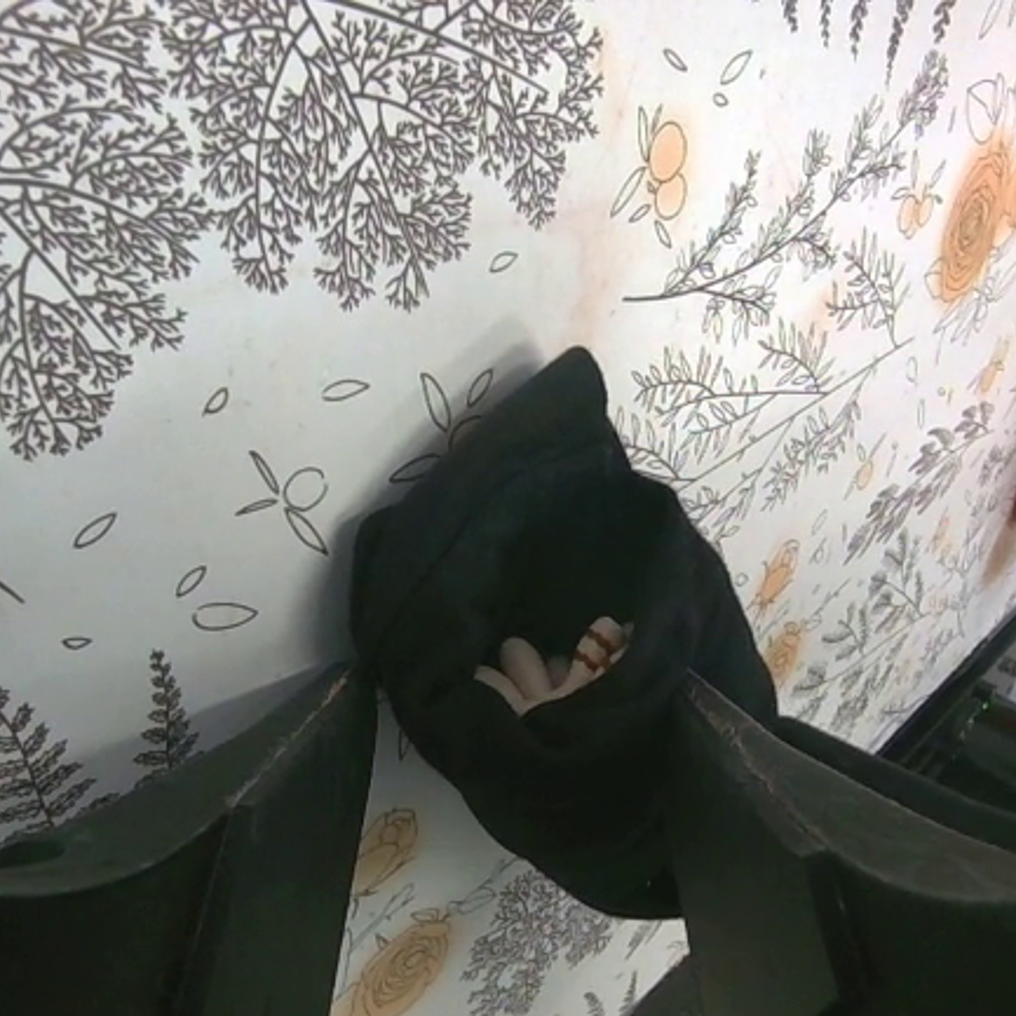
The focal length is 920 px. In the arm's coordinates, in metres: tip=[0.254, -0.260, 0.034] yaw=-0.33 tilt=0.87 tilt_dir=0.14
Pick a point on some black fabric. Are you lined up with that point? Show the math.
Black fabric: at (533, 533)
Where the gripper would land if it went straight down: (510, 682)
Error right in the image ≈ 0.011 m
Error up in the image ≈ 0.022 m
Image right, in the arm's axes = (cos(yaw), sin(yaw)) = (cos(-0.33), sin(-0.33)) = (0.946, -0.324)
Image up, in the arm's axes = (-sin(yaw), cos(yaw)) = (0.324, 0.946)
Move = error right × image right + error up × image up = 0.011 × (0.946, -0.324) + 0.022 × (0.324, 0.946) = (0.018, 0.017) m
New position = tip + move = (0.254, -0.260) + (0.018, 0.017) = (0.272, -0.243) m
Length of the move = √(0.018² + 0.017²) = 0.025 m
Lined up (within 0.02 m)? 0.025 ≥ 0.02, so no
